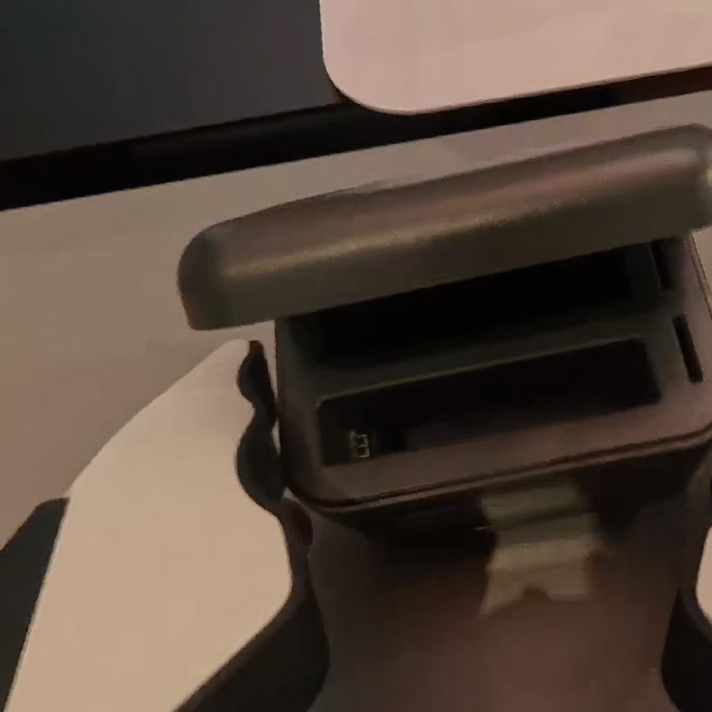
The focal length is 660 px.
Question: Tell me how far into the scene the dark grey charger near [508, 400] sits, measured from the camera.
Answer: 110 millimetres.

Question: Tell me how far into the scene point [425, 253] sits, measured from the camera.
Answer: 80 millimetres.

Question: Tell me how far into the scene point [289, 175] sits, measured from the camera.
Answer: 207 millimetres.

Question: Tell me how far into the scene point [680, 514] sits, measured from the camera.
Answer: 135 millimetres.

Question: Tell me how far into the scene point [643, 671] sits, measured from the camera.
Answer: 124 millimetres.

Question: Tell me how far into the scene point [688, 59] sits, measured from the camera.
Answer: 184 millimetres.

